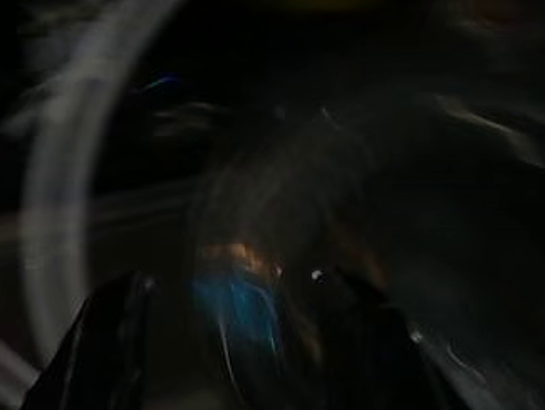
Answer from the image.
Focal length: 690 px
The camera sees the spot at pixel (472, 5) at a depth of 0.599 m.
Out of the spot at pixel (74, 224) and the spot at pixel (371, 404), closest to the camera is the spot at pixel (371, 404).
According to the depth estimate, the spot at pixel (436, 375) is 0.084 m from the camera.
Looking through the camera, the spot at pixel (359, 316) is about 0.094 m away.
